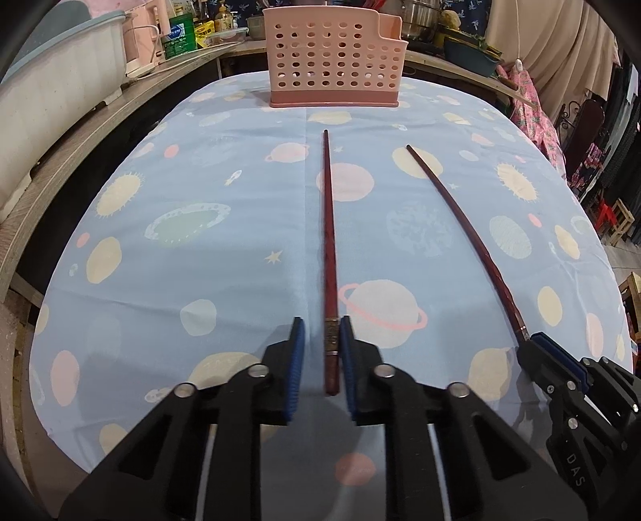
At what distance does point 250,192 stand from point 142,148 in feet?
0.706

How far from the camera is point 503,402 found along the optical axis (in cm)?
9.8

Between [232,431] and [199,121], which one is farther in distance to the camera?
[199,121]

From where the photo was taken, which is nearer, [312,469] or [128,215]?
[312,469]

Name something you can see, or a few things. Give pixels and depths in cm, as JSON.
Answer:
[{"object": "pink basket", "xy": [332, 63], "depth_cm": 23.6}, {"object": "tablecloth", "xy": [180, 259], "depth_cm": 15.0}]

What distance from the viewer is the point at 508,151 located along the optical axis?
0.253 meters

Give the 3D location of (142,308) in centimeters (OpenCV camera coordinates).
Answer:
(-11.8, 3.2, 12.9)

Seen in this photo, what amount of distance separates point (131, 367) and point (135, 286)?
2.28 inches

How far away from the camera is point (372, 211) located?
0.174m

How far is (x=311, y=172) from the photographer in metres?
0.197

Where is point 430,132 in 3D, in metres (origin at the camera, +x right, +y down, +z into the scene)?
(0.132, -0.156, 0.250)

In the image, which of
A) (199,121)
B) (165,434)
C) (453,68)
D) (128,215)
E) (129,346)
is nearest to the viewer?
(165,434)

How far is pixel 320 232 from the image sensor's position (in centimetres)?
16.3

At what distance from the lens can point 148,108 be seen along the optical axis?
291 millimetres

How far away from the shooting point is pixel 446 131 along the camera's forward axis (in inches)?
10.16

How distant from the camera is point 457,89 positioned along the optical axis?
63.1cm

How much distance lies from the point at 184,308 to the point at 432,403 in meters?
0.138

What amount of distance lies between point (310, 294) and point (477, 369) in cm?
11.0
